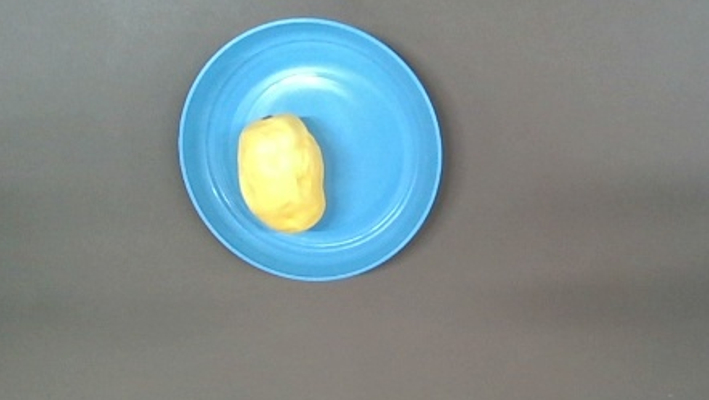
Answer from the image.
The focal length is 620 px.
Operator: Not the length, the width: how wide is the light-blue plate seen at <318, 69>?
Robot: Around 0.200 m, I'd say.
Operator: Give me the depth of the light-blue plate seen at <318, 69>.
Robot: Close to 0.468 m.
